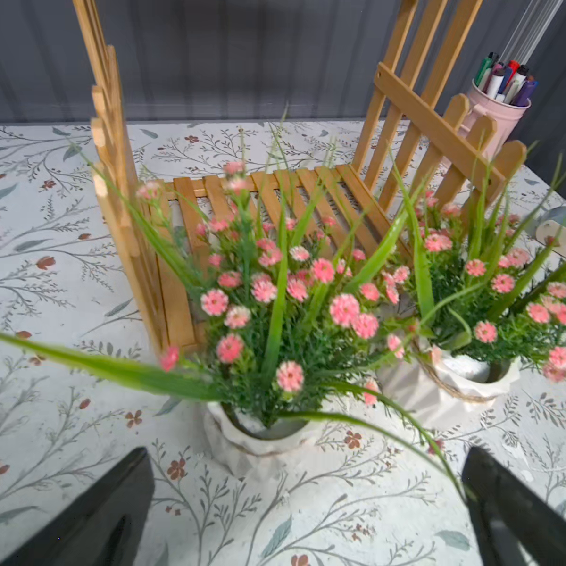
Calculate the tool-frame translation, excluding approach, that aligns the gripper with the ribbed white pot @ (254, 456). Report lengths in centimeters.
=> left 3.0 / down 8.1
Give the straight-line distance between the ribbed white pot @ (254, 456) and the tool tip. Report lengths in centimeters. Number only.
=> 10.5
